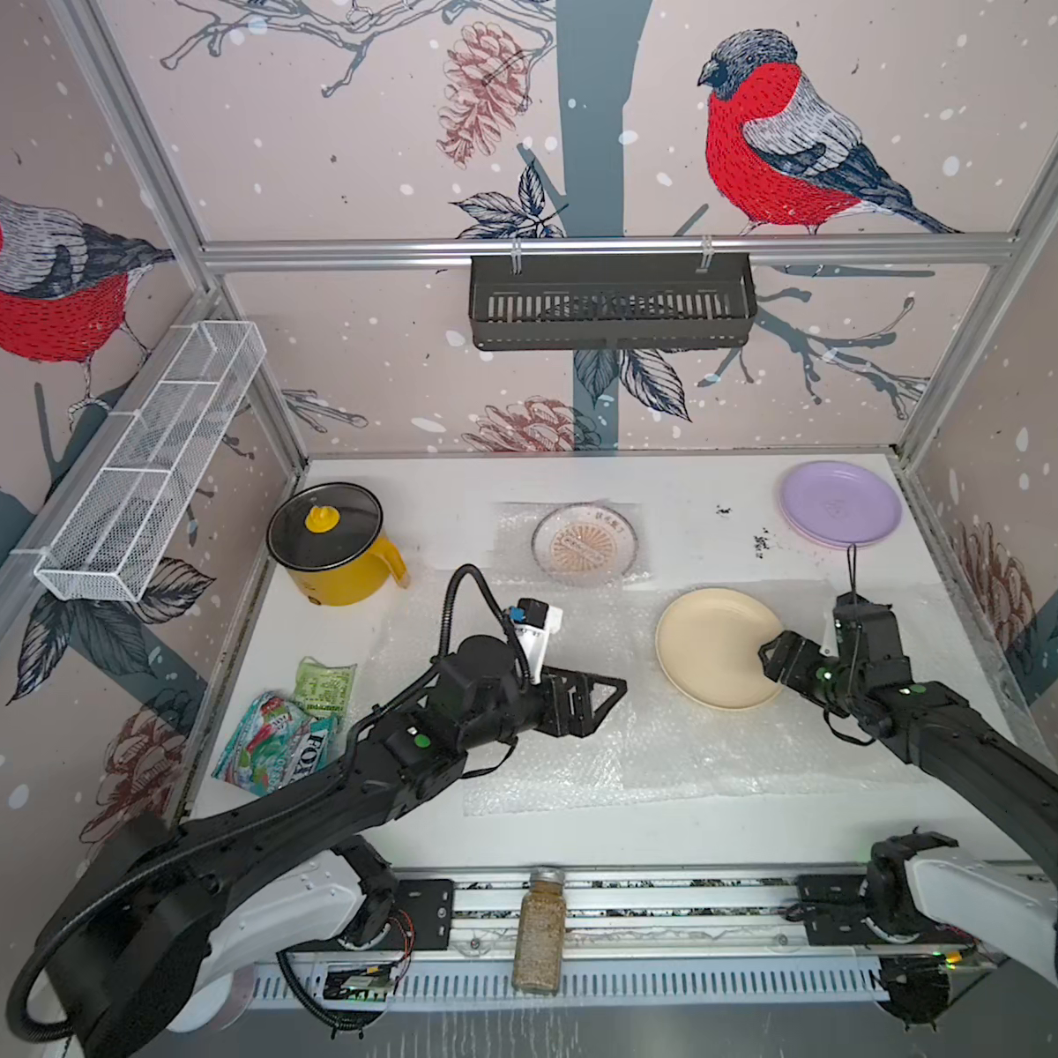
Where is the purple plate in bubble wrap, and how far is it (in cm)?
(835, 504), 113.9 cm
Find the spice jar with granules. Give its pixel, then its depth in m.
(538, 938), 0.691 m
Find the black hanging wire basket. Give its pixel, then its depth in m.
(544, 308), 1.080 m
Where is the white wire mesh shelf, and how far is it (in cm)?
(112, 538), 71.8 cm
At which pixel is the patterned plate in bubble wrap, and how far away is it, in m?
(571, 544), 1.090 m
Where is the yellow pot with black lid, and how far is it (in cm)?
(330, 545), 103.0 cm
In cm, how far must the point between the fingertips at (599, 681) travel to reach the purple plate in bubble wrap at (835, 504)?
60.5
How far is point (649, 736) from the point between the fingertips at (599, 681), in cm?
15.5
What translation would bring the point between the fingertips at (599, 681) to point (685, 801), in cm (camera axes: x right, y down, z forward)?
11.4, 16.9, 4.9
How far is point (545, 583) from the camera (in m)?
0.999
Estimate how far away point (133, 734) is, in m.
0.823
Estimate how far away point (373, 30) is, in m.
0.772
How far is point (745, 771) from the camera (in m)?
0.838
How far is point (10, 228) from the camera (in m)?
0.661
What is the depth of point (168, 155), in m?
0.853
